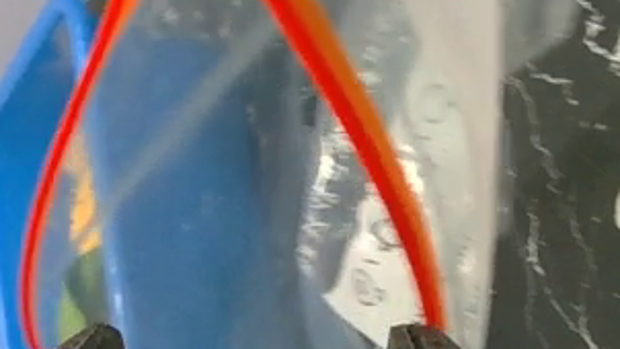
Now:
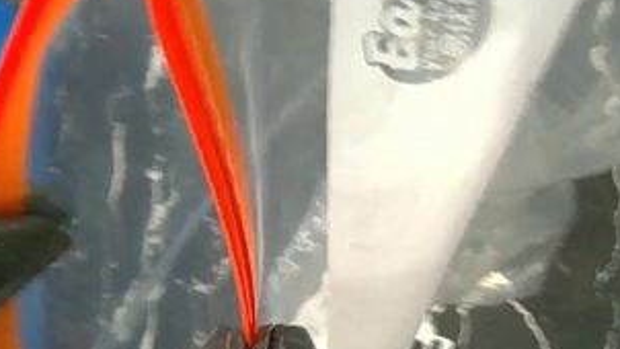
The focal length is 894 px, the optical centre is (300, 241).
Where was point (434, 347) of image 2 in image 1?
out of view
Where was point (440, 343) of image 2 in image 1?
out of view
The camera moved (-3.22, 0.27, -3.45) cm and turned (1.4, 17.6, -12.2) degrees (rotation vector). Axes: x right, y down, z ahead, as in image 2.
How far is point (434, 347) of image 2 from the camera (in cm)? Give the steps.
Match in image 1: out of view, so can't triangulate
Estimated depth ≈ 40.5 cm
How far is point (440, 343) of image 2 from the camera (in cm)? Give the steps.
Match in image 1: out of view, so can't triangulate
Estimated depth ≈ 40.3 cm
